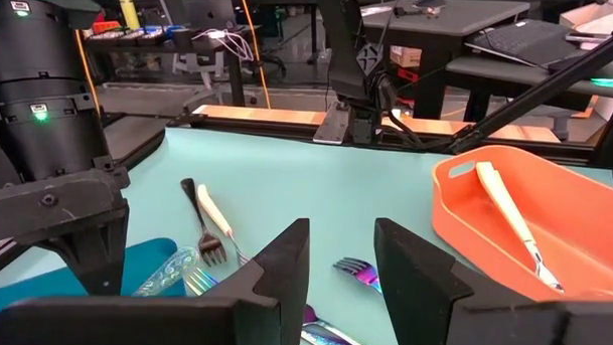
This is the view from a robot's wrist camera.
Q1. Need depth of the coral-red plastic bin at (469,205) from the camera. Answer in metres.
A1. Approx. 0.411 meters.

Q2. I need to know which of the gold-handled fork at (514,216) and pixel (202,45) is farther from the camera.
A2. Pixel (202,45).

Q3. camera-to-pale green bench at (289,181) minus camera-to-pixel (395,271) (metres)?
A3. Approx. 0.400 meters.

